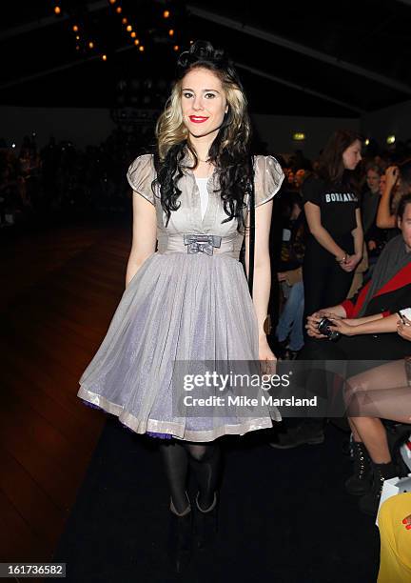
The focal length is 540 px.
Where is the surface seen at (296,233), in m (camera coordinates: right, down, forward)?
(0.64, -0.41, 3.84)

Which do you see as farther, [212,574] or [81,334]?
[81,334]

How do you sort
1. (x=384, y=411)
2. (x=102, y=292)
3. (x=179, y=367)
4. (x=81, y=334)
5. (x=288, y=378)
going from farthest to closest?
1. (x=102, y=292)
2. (x=81, y=334)
3. (x=288, y=378)
4. (x=384, y=411)
5. (x=179, y=367)

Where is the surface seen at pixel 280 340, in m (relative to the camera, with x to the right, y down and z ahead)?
(0.53, 0.35, 3.87)

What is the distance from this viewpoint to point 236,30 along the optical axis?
13.7 meters

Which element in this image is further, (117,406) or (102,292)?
(102,292)

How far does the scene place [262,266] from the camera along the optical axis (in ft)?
6.20

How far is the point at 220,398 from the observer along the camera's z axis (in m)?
1.74

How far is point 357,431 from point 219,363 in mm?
799

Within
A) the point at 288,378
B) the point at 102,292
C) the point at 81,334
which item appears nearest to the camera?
the point at 288,378

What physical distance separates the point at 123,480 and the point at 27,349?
1787 millimetres

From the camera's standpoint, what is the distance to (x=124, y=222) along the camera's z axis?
450 inches

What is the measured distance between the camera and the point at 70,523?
2.06 metres

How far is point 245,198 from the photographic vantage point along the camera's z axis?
6.01 ft

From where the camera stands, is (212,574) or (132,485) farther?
(132,485)

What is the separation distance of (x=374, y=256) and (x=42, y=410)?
292cm

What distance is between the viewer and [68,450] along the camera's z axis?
2.59 meters

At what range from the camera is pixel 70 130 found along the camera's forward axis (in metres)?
18.3

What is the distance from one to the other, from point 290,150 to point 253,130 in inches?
709

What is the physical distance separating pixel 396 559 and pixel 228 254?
3.44 feet

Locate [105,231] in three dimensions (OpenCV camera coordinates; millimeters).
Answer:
(-1834, -1104, 9914)

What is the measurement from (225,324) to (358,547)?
3.20ft

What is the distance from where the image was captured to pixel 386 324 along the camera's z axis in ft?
7.35
